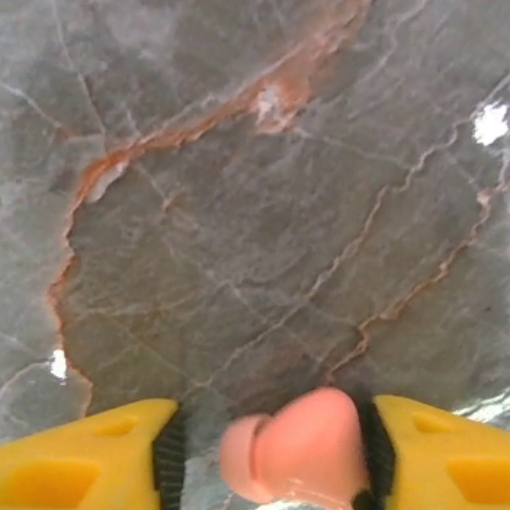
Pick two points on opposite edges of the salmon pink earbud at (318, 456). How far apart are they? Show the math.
True size ≈ 2.1 cm
Edges: (240, 420), (366, 479)
Apparent size = √((366 - 240)² + (479 - 420)²) = 139 px
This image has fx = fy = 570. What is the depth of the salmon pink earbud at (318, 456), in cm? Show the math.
Depth = focal length · true size / apparent size = 570 · 2.1 / 139 = 8.6 cm
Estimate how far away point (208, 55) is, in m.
0.07
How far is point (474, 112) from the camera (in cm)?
7.3
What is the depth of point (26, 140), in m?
0.07
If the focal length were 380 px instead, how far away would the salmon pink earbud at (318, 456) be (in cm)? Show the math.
Depth = focal length · true size / apparent size = 380 · 2.1 / 139 = 5.7 cm
